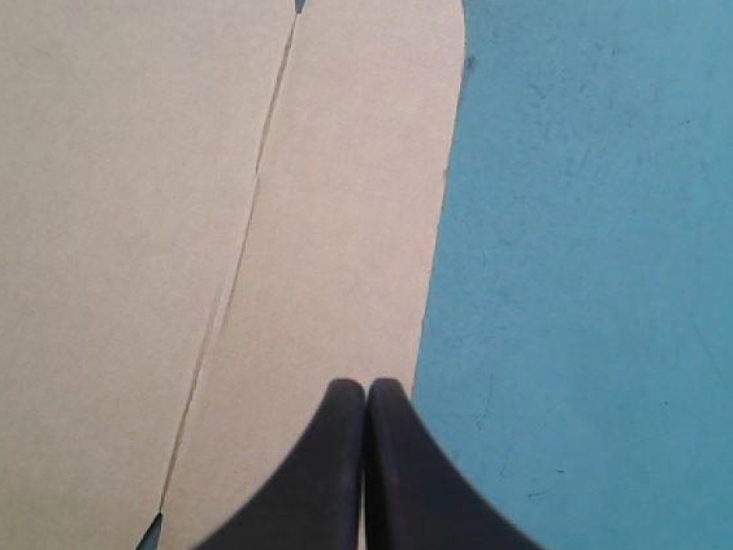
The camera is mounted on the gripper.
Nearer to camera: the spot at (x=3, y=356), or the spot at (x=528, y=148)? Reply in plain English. Of the spot at (x=3, y=356) and the spot at (x=528, y=148), the lower depth value goes to the spot at (x=3, y=356).
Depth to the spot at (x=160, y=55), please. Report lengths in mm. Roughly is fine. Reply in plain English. The spot at (x=160, y=55) has a depth from the camera of 353 millimeters.
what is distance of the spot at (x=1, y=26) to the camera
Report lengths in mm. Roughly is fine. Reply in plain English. Along the camera's viewing axis, the spot at (x=1, y=26) is 344 millimeters out.
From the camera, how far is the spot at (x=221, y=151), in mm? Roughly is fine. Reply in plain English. Judging by eye, the spot at (x=221, y=151) is 340 millimeters from the camera.
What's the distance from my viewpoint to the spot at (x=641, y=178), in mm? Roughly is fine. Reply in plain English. From the lens, the spot at (x=641, y=178) is about 366 millimeters away.
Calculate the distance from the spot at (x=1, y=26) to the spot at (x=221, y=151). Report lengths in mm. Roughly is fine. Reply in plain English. The straight-line distance between the spot at (x=1, y=26) and the spot at (x=221, y=151) is 138 millimeters.
